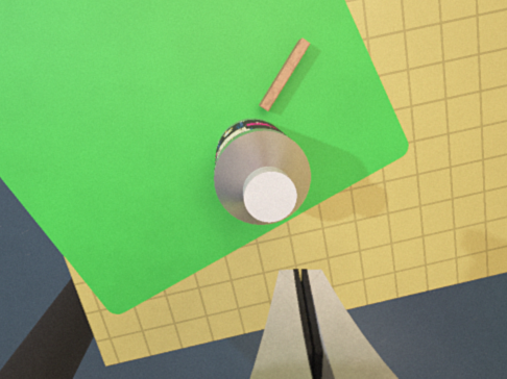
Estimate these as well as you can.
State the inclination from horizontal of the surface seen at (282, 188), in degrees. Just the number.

0

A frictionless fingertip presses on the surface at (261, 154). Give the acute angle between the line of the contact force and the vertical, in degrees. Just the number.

53

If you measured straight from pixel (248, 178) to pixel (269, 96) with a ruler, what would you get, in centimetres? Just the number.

11.7

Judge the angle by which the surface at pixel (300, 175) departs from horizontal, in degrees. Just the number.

53

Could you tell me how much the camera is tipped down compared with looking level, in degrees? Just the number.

73

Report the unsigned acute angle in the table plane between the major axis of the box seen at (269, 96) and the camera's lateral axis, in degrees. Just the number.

58

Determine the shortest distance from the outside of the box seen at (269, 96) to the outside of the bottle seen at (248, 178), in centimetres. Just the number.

0.9

